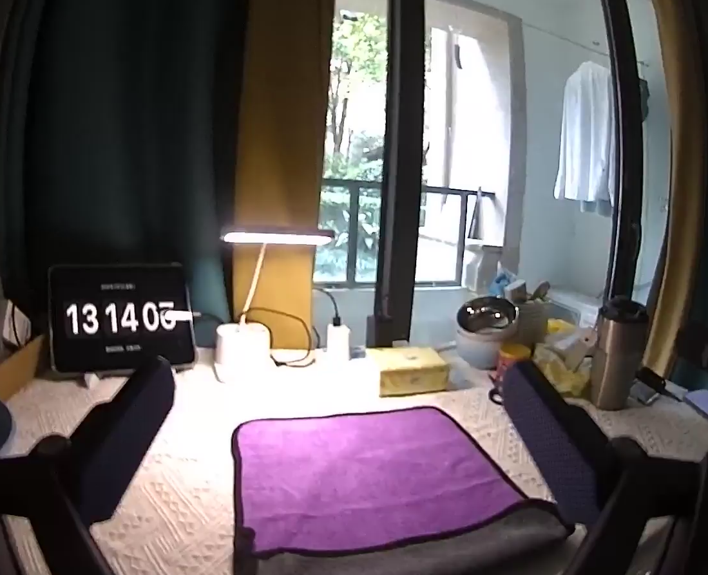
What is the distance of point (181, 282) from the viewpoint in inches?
25.34

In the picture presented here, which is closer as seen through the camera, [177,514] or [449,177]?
[177,514]

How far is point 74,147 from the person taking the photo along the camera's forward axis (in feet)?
1.684

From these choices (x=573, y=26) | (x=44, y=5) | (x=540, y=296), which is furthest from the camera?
(x=573, y=26)

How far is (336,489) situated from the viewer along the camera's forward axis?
38.2cm

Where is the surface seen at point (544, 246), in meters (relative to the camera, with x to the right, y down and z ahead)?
(1.324, -0.262, 2.507)

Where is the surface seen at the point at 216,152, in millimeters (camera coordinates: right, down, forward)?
(-225, -219, 589)

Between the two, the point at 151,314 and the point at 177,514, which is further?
the point at 151,314

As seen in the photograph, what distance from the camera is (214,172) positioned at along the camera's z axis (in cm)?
60.0

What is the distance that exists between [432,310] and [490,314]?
1.751 metres

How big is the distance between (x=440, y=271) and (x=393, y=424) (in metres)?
2.323

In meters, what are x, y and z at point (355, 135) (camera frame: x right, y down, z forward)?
(0.014, -0.963, 2.377)

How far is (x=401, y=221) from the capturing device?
2.780ft

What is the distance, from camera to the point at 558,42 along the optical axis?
2096 millimetres

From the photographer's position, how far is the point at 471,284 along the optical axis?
8.401ft

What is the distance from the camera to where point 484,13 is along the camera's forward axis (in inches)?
80.75

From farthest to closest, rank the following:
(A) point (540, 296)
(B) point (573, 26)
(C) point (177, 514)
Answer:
(B) point (573, 26)
(A) point (540, 296)
(C) point (177, 514)

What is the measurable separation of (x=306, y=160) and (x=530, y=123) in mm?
2303

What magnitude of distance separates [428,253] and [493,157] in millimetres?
832

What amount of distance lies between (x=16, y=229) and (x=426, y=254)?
2572mm

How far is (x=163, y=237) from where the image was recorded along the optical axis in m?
0.626

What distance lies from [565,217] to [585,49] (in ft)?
4.072

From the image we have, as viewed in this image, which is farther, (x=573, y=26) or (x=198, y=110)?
(x=573, y=26)
